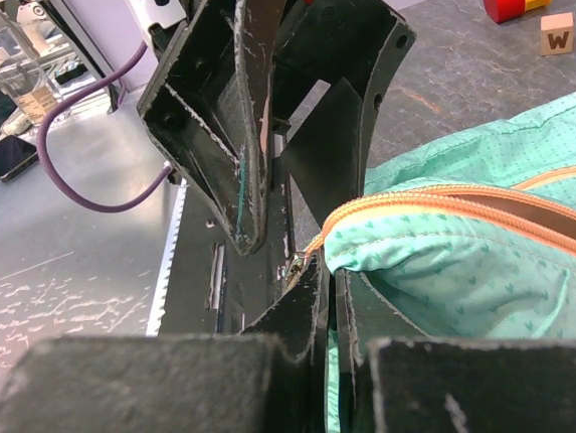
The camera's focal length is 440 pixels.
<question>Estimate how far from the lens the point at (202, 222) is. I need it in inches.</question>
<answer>around 17.7 inches</answer>
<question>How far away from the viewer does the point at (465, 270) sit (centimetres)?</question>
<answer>around 11.3 centimetres</answer>
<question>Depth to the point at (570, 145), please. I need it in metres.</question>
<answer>around 0.312 metres</answer>
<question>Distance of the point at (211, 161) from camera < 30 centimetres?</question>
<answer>yes</answer>
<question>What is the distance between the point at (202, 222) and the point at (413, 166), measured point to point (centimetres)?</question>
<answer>around 21.6 centimetres</answer>
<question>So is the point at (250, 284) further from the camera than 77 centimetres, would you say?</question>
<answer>no</answer>
